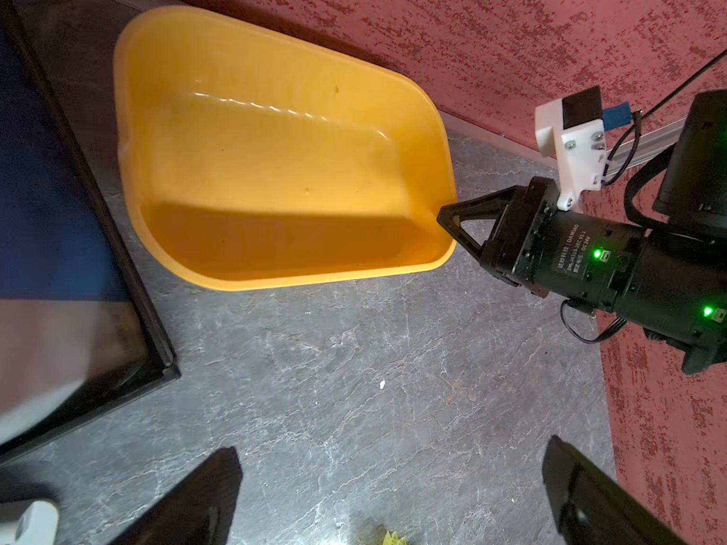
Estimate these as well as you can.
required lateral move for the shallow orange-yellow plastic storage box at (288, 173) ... left
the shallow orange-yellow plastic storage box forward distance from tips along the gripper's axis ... 23 cm
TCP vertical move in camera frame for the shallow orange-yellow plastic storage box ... up
